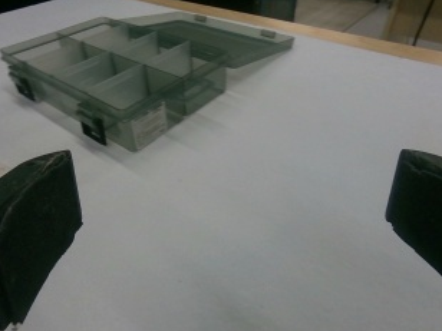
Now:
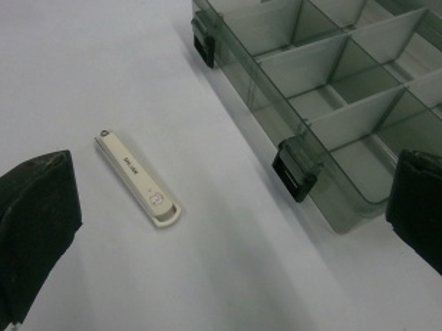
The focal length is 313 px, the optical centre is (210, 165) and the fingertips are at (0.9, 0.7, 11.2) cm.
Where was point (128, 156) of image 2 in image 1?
out of view
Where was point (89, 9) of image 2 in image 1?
out of view
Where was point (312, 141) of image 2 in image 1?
[93, 101]
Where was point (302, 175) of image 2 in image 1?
[91, 121]
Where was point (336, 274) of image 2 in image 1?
[136, 170]
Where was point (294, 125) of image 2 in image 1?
[80, 97]
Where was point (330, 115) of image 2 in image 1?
[100, 84]
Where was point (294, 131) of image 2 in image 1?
[81, 100]
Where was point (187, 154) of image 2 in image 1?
[23, 149]
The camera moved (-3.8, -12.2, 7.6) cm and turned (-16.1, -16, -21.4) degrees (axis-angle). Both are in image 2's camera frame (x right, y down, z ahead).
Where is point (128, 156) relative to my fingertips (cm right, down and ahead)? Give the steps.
Same point in image 1: out of view, so can't triangulate
Estimated depth ≈ 17.2 cm
Right of the camera = (x - centre x) · depth / focal length = (128 - 210) · 17.2 / 313 = -4.5 cm
Down from the camera = (y - centre y) · depth / focal length = (156 - 165) · 17.2 / 313 = -0.5 cm
Offset = (right, down, depth) - fingertips = (-4.5, -0.5, 17.2) - (0.9, 0.7, 11.2) = (-5.4, -1.2, 6.0) cm
Between the fingers? no
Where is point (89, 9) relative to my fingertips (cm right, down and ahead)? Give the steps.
Same point in image 1: out of view, so can't triangulate
Estimated depth ≈ 26.9 cm
Right of the camera ≈ -10.5 cm
Down from the camera ≈ -13.6 cm
Offset = (right, down, depth) - fingertips = (-10.5, -13.6, 26.9) - (0.9, 0.7, 11.2) = (-11.4, -14.3, 15.7) cm
Between the fingers? no
